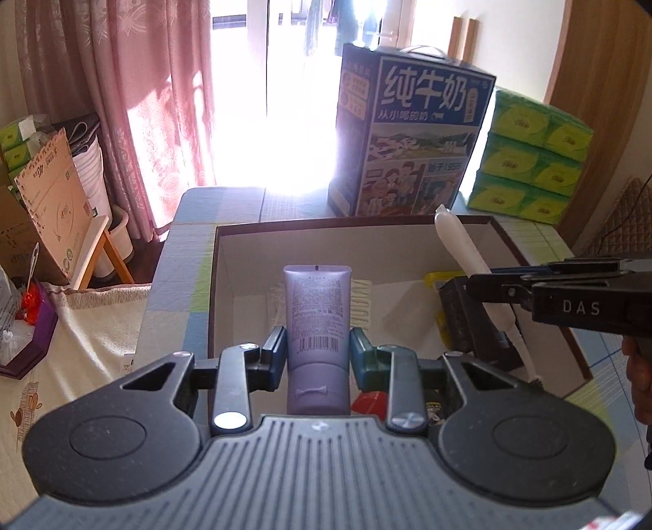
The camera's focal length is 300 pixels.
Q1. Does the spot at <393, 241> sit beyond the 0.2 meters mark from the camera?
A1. Yes

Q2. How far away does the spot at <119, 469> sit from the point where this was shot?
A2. Approximately 0.038 meters

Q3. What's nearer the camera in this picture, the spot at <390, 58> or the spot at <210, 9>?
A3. The spot at <390, 58>

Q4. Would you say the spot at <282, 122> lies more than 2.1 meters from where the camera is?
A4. No

